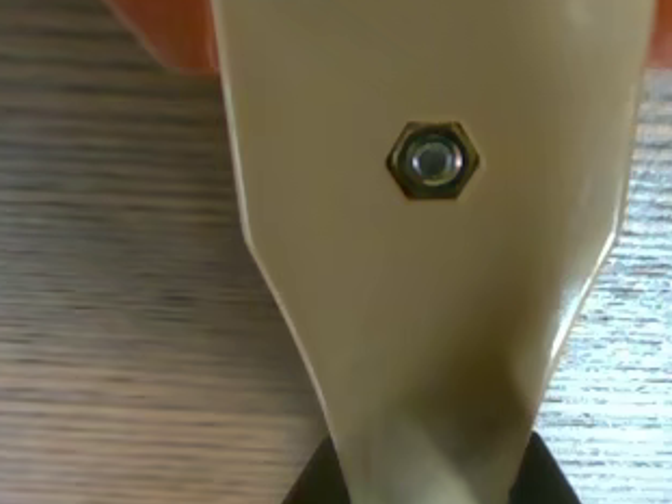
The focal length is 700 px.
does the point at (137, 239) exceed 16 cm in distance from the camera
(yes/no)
No.
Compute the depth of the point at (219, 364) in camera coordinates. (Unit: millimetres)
101
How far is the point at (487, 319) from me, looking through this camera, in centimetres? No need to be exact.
7
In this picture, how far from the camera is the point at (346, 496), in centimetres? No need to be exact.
8
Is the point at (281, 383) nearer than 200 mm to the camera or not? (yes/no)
Yes.
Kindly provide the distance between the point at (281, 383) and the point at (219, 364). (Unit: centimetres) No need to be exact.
1
